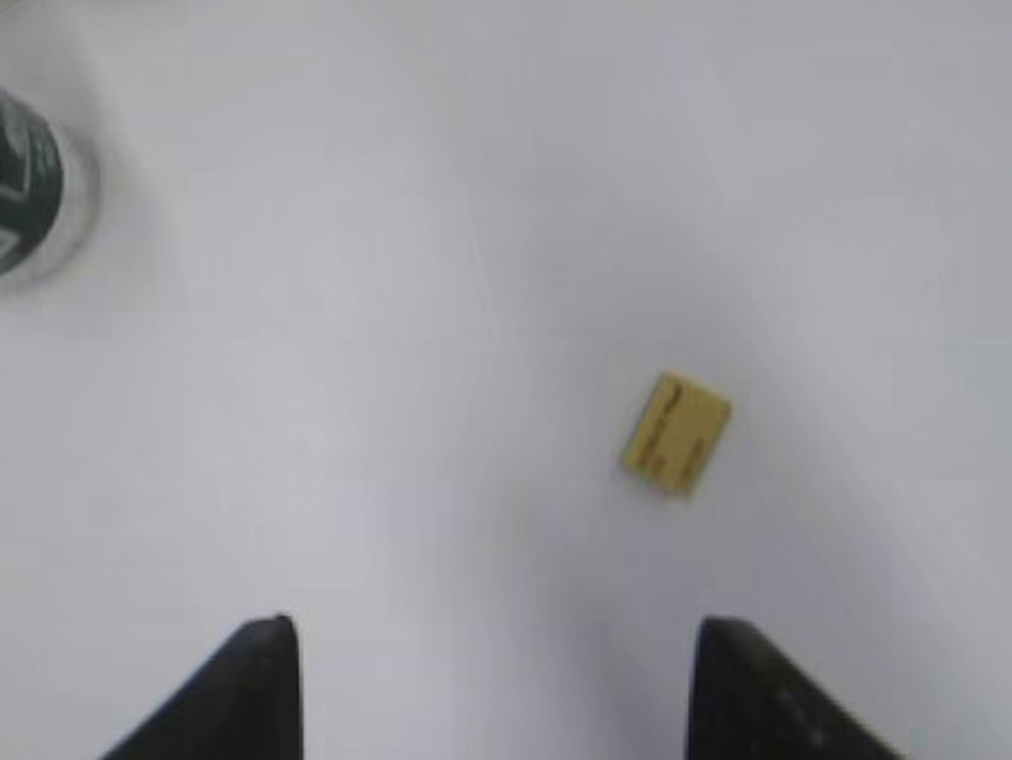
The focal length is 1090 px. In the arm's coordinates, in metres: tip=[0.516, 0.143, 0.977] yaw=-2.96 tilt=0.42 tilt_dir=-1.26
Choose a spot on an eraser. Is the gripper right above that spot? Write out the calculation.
Eraser: at (676, 433)
Where the gripper would land: (515, 553)
Offset right in the image: about 0.045 m
Offset up in the image: about 0.035 m
Image right, in the arm's axes = (cos(yaw), sin(yaw)) = (cos(-2.96), sin(-2.96)) = (-0.984, -0.181)
Image up, in the arm's axes = (-sin(yaw), cos(yaw)) = (0.181, -0.984)
Move = offset right * image right + offset up * image up = 0.045 * (-0.984, -0.181) + 0.035 * (0.181, -0.984) = (-0.038, -0.043) m
New position = tip + move = (0.516, 0.143) + (-0.038, -0.043) = (0.478, 0.100) m
Length of the move = sqrt((-0.038)^2 + (-0.043)^2) = 0.057 m
Lined up (within 0.02 m)? 0.057 >= 0.02, so no
